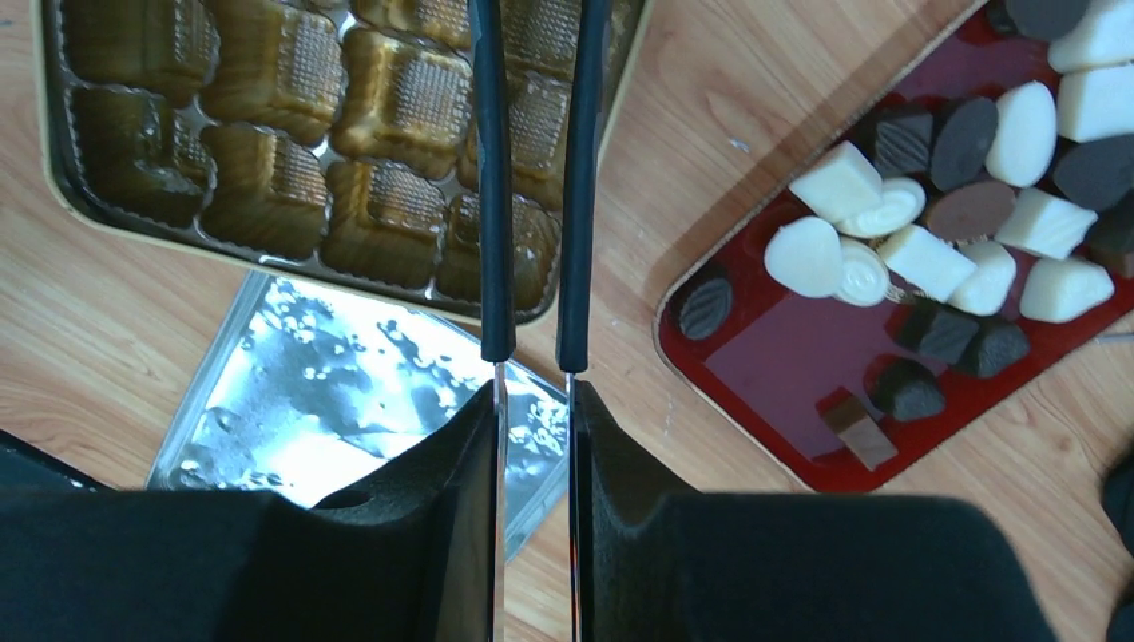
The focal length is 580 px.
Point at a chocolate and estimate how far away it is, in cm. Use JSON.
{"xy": [970, 213], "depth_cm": 24.3}
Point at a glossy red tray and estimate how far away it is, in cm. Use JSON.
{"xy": [797, 348], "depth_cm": 28.7}
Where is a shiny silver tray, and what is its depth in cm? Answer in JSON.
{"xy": [336, 373], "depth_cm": 28.6}
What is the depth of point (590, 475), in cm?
8.8
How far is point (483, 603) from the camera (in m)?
0.10
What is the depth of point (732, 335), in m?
0.28
